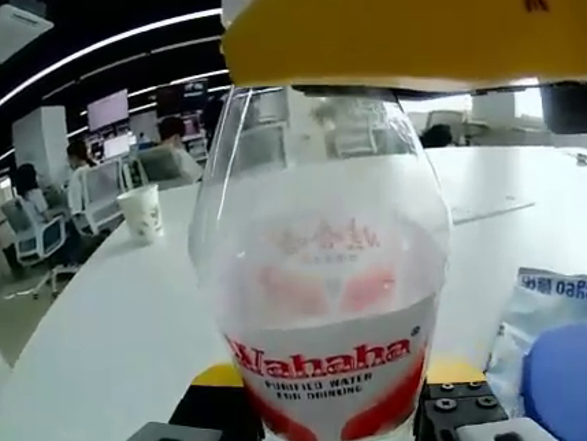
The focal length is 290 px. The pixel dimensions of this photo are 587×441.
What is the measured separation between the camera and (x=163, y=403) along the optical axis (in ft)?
0.479

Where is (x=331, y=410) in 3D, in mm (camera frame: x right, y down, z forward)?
(8, 47, 61)

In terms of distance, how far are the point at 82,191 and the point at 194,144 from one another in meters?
1.077

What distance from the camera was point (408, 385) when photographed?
6.2cm

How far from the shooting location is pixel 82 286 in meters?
0.314

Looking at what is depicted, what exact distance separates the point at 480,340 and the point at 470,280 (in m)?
0.078

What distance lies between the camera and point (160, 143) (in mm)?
2057

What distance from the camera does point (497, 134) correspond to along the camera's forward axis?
2066 millimetres

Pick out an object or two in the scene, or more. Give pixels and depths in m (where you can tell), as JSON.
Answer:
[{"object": "blue wipes packet", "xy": [575, 380]}, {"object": "clear Wahaha water bottle", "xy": [329, 311]}, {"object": "white table", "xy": [110, 352], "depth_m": 0.194}]

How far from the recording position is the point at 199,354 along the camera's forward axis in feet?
0.621

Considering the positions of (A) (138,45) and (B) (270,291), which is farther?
(A) (138,45)

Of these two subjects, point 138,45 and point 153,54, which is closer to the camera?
point 138,45

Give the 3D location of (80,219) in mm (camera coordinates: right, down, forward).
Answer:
(-1831, -38, 1976)

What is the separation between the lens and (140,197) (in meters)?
0.394

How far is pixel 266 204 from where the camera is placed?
5.6 centimetres

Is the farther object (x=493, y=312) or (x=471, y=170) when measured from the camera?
(x=471, y=170)

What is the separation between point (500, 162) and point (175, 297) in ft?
2.795

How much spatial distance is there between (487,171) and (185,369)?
0.703 meters
